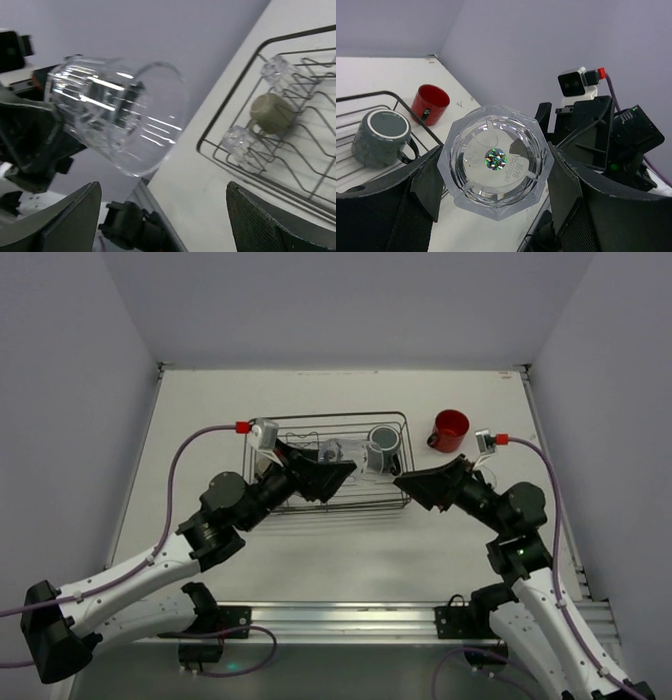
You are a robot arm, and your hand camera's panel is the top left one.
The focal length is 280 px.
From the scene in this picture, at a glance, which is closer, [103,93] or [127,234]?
[103,93]

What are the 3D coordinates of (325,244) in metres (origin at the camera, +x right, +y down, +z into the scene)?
(0.038, 0.028, 0.064)

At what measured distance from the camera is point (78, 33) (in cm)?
73.7

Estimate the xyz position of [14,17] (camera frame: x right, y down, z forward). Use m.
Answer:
(-0.376, -0.264, 0.681)

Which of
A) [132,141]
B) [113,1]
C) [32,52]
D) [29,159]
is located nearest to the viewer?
[132,141]

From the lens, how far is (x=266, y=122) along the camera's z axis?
48.3 cm

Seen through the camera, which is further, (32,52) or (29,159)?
(32,52)

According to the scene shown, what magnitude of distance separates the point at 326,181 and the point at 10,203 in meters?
0.58

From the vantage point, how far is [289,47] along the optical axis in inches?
25.59

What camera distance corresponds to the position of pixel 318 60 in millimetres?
547

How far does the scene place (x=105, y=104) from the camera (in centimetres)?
16.1

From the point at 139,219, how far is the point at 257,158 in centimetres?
27.6

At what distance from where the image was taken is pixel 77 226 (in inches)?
4.01

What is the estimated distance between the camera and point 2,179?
0.46m

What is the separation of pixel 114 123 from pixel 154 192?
0.67m

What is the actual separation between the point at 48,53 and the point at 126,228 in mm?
489

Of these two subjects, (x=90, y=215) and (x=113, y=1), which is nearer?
(x=90, y=215)

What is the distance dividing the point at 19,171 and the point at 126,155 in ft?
0.87

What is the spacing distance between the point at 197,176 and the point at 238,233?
1.805ft

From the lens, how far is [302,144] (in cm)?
46.8

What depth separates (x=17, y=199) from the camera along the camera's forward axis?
1.821 feet

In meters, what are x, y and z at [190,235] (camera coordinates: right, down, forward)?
(0.046, 0.231, 0.566)

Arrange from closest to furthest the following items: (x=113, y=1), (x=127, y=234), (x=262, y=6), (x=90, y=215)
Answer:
(x=90, y=215) → (x=127, y=234) → (x=113, y=1) → (x=262, y=6)
